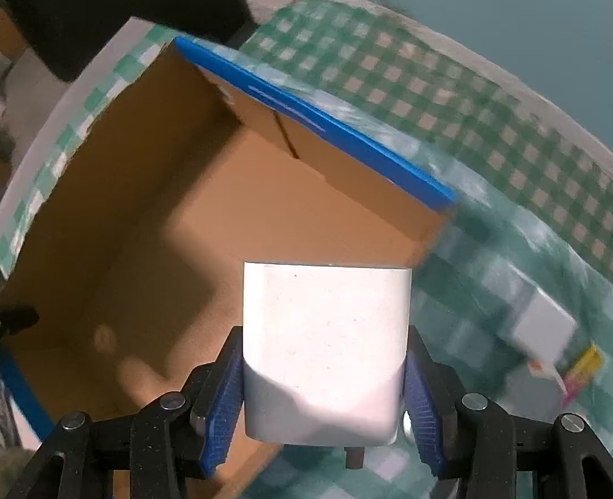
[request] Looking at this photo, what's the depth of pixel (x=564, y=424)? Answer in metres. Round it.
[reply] 0.05 metres.
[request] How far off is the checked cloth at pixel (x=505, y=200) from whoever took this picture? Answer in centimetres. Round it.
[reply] 25 centimetres.
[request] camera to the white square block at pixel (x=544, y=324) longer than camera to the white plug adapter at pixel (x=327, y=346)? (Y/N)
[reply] Y.
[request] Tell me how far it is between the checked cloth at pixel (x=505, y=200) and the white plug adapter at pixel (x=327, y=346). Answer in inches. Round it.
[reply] 9 inches.
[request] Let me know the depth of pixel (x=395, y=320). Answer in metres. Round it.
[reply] 0.10 metres.
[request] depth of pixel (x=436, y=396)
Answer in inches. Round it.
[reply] 3 inches.
